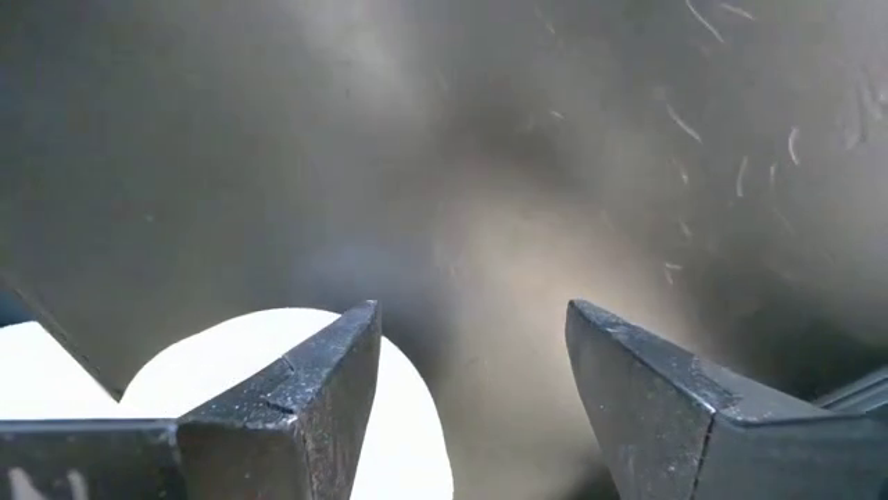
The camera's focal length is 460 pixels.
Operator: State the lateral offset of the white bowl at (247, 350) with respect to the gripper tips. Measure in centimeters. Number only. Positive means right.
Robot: -10.2
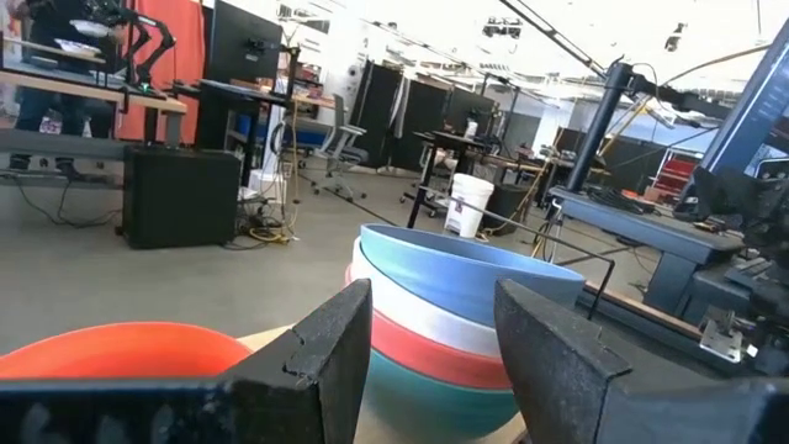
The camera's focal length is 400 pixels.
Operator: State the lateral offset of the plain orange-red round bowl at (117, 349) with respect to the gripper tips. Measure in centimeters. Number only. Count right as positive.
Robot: -14.9
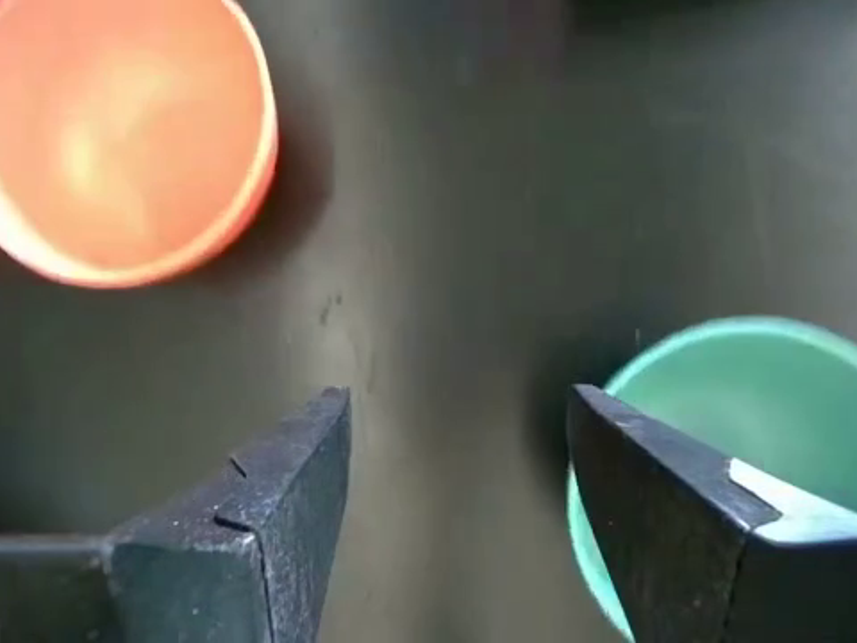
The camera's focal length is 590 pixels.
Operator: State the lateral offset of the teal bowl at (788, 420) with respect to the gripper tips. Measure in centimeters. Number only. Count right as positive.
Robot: 17.0
